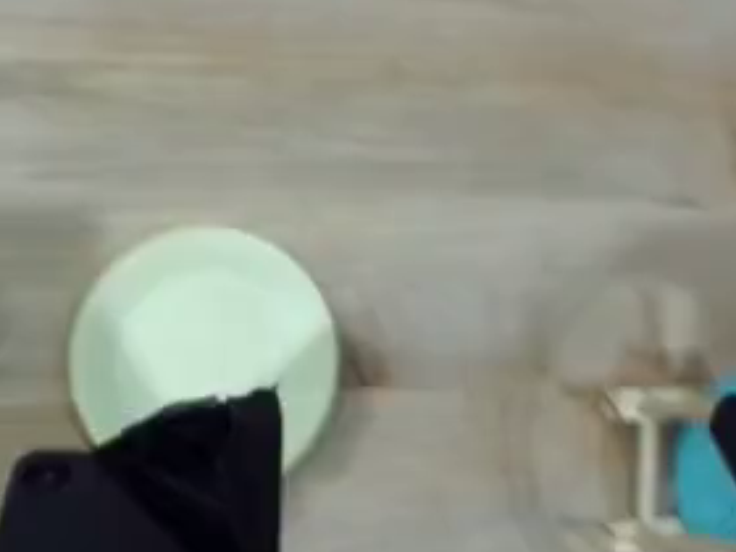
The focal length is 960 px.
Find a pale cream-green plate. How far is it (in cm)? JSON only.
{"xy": [203, 335], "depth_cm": 40.5}
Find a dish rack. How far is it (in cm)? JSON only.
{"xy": [647, 479], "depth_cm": 48.4}
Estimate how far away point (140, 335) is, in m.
0.40
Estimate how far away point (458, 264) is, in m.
0.45
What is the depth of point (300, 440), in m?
0.42
